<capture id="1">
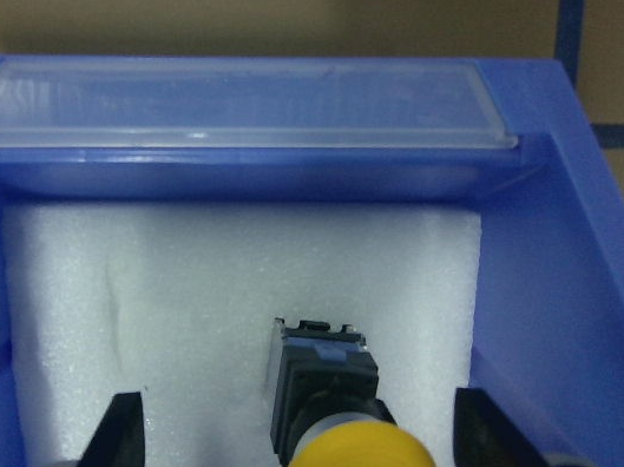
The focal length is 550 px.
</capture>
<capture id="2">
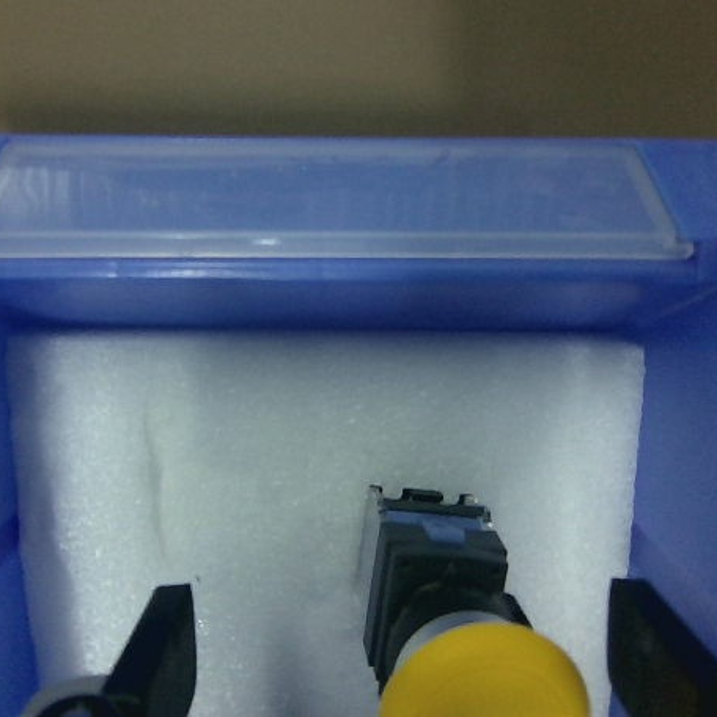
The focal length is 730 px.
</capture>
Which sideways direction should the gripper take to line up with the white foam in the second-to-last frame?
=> left
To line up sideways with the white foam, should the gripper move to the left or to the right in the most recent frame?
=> left
